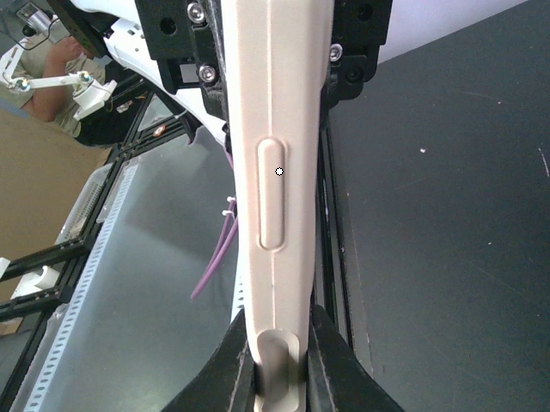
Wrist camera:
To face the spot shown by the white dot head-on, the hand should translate 1 mm to the left and 55 mm up.
